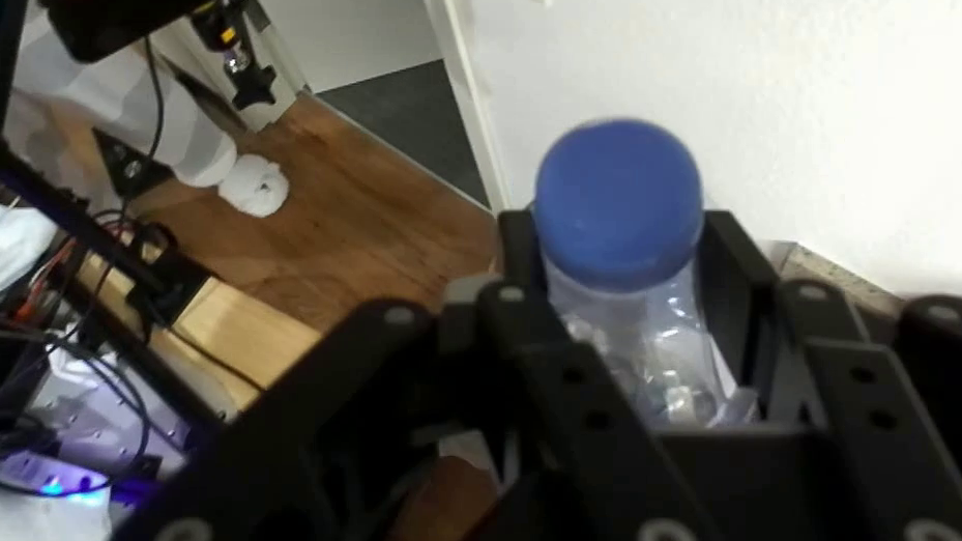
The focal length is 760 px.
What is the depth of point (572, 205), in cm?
14.8
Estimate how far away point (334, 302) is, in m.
1.818
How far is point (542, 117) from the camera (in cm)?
84.3
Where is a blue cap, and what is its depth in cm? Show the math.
Pixel: (620, 179)
Edges: (618, 120), (618, 291)
Size in the image = 291 - 120 = 171 px
Physical size ≈ 3.5 cm
Depth = focal length * physical size / size in the image = 760 * 3.5 / 171 = 15.6 cm
